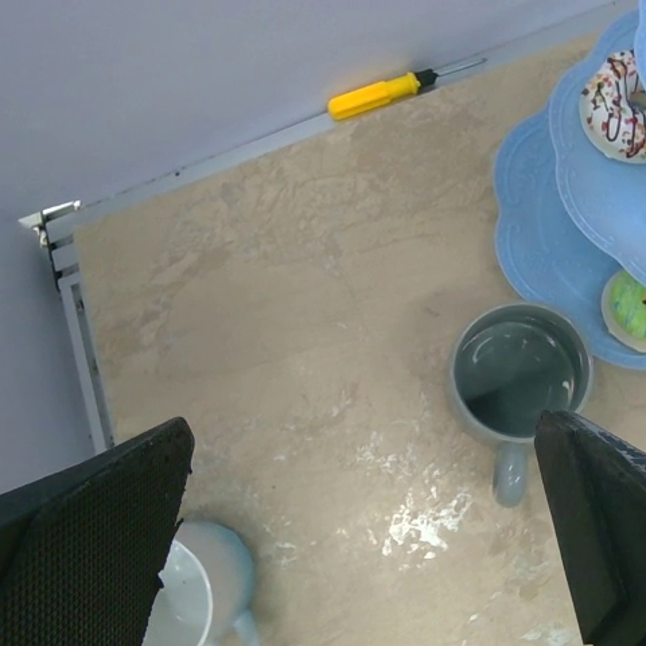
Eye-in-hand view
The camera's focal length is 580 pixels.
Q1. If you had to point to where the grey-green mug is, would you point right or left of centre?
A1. right

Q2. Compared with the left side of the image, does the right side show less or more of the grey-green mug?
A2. more

